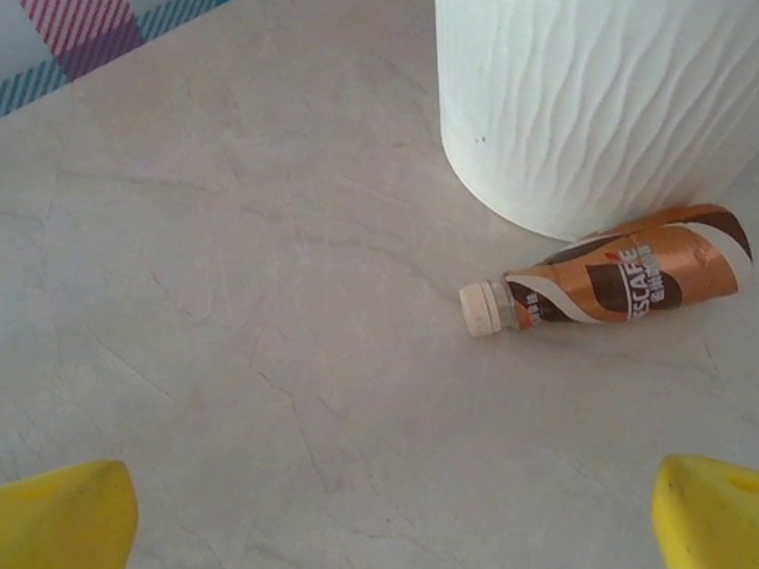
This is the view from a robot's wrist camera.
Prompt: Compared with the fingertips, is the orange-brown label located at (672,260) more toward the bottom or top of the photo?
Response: top

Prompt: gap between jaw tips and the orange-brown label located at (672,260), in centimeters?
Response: 28.7 centimeters

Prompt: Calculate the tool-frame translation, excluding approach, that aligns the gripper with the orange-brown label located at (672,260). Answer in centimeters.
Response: 16.0 centimeters right, 6.7 centimeters down

